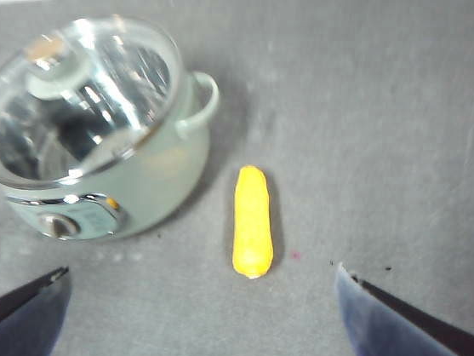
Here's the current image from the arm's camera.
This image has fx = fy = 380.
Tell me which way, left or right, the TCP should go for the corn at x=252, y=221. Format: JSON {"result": "right"}
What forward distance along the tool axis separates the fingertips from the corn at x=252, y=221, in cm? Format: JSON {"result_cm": 25.9}
